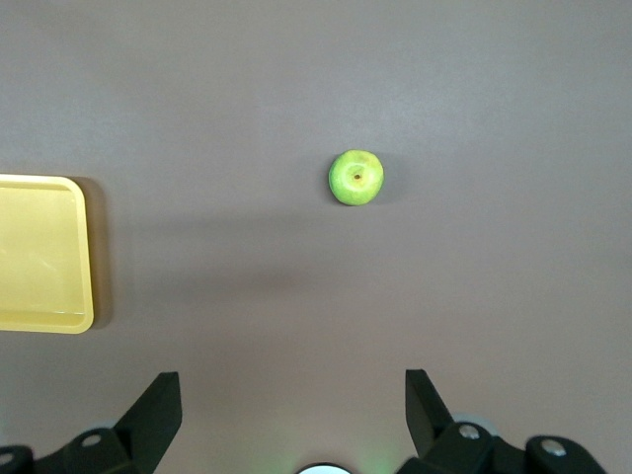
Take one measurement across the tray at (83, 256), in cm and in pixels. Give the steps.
True span: about 26.6 cm
Edges: (47, 176), (47, 332)
Span in the image = 332 - 176 = 156 px
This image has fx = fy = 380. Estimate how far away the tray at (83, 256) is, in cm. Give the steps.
Distance = focal length * true span / span in the image = 380 * 26.6 / 156 = 64.8 cm
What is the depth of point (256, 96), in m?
0.584
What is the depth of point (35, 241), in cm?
63.6
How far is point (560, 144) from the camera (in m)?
0.577
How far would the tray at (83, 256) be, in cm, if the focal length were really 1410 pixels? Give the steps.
Distance = focal length * true span / span in the image = 1410 * 26.6 / 156 = 240.4 cm
